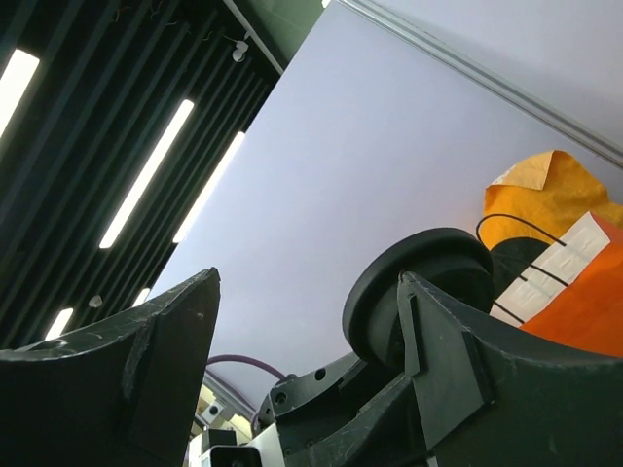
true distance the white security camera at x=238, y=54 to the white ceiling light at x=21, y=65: 1.241 m
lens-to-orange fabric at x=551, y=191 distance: 0.740 m
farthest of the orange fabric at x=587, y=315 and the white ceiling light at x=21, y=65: The white ceiling light
